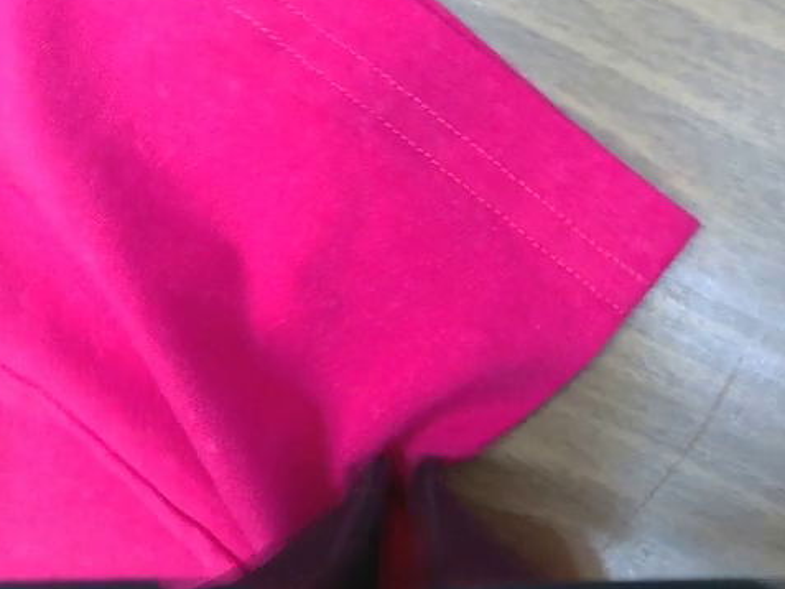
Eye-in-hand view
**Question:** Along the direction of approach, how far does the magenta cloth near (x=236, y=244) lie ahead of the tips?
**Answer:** Roughly 36 mm.

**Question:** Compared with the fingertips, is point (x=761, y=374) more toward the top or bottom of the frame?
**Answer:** Top.

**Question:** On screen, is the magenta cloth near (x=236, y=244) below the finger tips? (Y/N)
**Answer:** N.

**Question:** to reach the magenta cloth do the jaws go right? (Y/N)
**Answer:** N.

